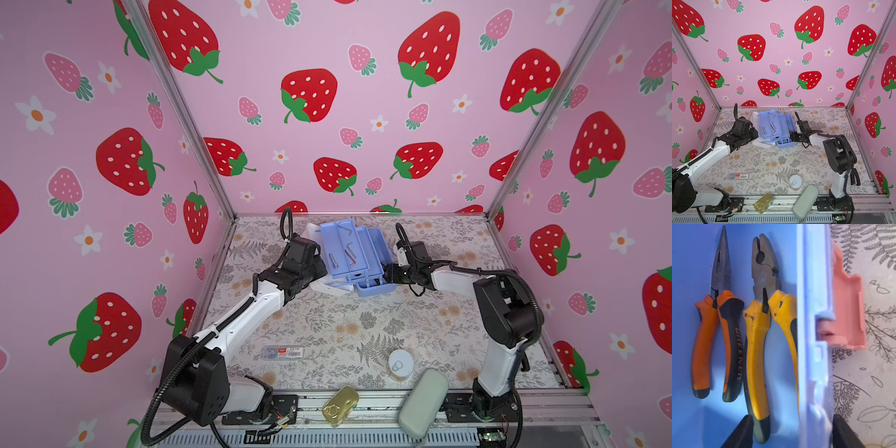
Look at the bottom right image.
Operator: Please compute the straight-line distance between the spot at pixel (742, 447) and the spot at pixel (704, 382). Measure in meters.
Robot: 0.102
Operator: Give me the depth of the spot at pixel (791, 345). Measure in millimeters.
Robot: 110
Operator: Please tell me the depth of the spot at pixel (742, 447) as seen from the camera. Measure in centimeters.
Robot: 7.6
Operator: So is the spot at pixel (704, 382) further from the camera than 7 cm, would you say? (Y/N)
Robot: Y
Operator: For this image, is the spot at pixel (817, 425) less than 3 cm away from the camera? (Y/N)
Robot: N
